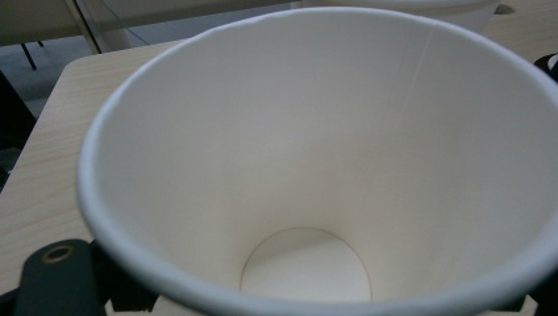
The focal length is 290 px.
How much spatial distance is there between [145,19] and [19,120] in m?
0.684

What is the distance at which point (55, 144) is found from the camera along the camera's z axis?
0.728ft

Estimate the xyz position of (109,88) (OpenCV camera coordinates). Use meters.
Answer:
(-0.167, -0.069, 0.281)

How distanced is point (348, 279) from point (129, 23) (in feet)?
4.934

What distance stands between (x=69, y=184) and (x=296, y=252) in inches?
6.25

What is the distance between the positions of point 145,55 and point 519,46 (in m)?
0.412

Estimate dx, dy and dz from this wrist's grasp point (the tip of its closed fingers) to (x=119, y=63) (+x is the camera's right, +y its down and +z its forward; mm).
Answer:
(-191, -114, 208)

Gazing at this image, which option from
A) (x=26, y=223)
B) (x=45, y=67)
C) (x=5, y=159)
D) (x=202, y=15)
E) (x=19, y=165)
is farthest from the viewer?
(x=45, y=67)

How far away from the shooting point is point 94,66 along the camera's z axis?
1.050ft

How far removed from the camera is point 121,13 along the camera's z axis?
125.1cm

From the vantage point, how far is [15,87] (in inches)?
54.12

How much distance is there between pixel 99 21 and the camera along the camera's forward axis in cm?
124.0

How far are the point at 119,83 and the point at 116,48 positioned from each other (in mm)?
1272

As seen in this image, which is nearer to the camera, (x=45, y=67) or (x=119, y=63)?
(x=119, y=63)

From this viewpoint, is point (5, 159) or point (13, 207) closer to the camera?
point (13, 207)

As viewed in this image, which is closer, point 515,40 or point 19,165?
point 19,165

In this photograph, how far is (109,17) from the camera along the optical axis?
1243 mm

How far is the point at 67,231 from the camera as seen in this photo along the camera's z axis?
163 millimetres

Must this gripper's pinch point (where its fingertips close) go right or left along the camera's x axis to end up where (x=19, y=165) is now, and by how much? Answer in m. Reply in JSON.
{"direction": "left", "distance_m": 0.199}

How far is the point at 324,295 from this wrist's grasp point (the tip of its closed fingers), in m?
0.060

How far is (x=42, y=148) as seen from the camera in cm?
21.9

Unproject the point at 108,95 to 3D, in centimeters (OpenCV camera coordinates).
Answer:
(-16.4, -6.0, 27.3)

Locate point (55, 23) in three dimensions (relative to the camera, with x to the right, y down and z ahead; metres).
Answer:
(-0.944, -0.572, 1.199)

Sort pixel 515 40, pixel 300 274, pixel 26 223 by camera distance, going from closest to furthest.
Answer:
pixel 300 274 < pixel 26 223 < pixel 515 40

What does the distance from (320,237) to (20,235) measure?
0.171 meters

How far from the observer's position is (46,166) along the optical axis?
204mm

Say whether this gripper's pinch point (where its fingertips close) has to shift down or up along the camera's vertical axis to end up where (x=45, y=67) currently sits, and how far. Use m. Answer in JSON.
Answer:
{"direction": "up", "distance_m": 0.489}
